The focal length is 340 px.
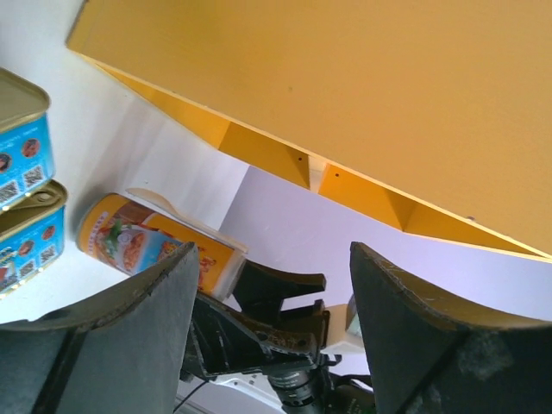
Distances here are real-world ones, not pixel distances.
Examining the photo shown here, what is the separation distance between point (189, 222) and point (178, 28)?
0.562 feet

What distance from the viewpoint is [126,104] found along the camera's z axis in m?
0.31

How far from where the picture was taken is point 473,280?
0.79 m

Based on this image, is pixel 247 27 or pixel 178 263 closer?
pixel 178 263

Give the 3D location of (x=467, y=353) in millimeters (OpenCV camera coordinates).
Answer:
(33, 25, 58)

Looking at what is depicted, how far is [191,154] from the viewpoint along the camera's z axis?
491 mm

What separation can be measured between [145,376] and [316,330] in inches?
9.13

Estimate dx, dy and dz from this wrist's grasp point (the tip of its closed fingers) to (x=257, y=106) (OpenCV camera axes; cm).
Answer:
(-1.1, -8.1, 5.9)

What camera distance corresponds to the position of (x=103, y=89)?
10.67 inches

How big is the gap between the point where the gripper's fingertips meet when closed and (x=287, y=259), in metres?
0.75

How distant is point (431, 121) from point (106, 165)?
11.08 inches

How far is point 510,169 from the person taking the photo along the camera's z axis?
0.635ft

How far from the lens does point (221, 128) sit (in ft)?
1.74

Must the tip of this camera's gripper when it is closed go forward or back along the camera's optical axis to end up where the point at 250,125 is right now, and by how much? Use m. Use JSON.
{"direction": "forward", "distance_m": 0.059}

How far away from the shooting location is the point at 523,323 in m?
0.06

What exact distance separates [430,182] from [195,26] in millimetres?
176

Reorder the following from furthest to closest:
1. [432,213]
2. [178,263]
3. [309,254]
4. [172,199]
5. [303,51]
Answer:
[309,254] → [172,199] → [432,213] → [303,51] → [178,263]

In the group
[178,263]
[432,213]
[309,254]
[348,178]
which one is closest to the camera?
[178,263]

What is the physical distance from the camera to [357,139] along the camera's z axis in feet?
0.66

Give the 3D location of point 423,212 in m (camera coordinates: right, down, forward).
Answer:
(0.207, 0.007, 0.480)

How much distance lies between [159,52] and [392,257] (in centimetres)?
73.6

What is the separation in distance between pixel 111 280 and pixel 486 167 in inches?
16.69

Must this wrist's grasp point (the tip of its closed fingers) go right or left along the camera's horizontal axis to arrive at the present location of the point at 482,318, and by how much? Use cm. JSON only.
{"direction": "right", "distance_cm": 4.2}

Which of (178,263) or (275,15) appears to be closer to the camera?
(178,263)

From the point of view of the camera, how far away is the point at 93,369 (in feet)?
0.21

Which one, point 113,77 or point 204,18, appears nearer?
point 204,18

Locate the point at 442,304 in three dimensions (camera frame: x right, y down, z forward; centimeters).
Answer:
(3.9, 2.3, 7.8)
